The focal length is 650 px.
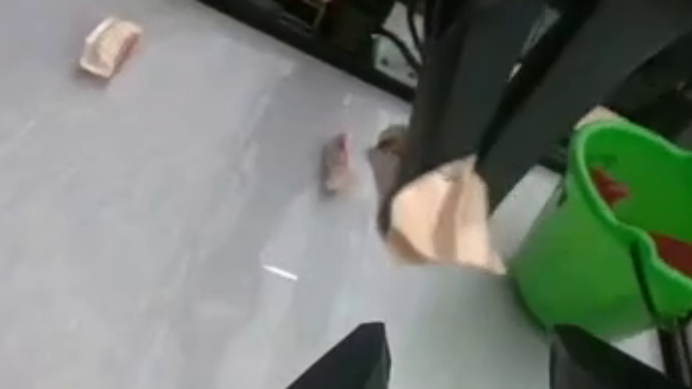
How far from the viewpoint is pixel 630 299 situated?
42.8cm

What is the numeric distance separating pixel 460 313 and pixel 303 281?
12.9cm

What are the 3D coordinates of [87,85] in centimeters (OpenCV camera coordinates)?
(-18.5, -7.8, 49.3)

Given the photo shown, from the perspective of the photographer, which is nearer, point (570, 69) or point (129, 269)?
point (570, 69)

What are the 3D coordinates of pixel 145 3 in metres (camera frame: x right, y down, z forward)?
(-0.169, -0.162, 0.581)

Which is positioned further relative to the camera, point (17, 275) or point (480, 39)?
point (17, 275)

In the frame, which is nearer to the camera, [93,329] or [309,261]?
[93,329]

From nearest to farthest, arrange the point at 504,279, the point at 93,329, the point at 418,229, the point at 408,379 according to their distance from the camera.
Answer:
the point at 418,229
the point at 93,329
the point at 408,379
the point at 504,279

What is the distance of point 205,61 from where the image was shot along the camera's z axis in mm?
567

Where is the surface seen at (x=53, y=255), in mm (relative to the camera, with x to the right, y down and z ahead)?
(-169, 36, 393)

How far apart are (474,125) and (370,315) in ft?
1.196

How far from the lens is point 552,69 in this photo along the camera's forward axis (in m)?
0.114

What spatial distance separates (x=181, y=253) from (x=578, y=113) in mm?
353

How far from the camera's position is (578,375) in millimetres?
86

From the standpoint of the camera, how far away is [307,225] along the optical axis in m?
0.494

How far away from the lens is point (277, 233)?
476 mm

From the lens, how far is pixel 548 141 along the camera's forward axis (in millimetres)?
114

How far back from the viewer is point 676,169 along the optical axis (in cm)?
52.1

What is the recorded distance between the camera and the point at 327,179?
1.717ft

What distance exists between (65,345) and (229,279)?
0.354 ft

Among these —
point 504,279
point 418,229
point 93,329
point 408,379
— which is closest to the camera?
point 418,229

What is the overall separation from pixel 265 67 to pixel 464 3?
19.25 inches

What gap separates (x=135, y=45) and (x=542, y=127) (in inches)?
19.09
